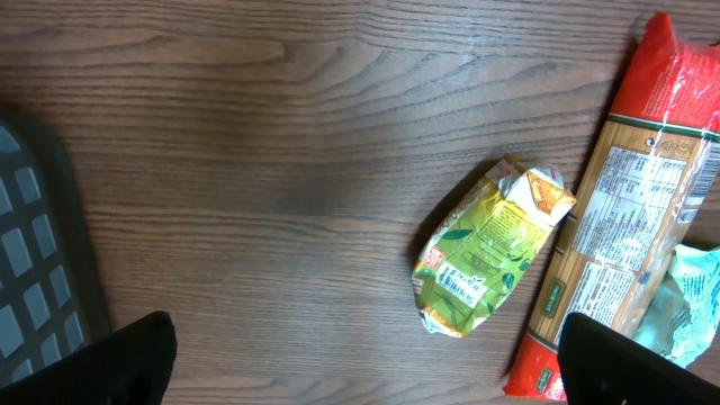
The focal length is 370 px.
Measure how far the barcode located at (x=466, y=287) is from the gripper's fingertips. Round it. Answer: around 18 centimeters
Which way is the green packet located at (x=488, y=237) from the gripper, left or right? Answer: right
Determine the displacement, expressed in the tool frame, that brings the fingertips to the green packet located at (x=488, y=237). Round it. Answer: 9 centimeters to the right, then 6 centimeters down, then 14 centimeters forward
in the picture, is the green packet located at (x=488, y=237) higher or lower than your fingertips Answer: higher
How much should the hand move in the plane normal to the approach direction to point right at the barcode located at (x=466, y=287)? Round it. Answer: 8 centimeters to the right, then 10 centimeters down
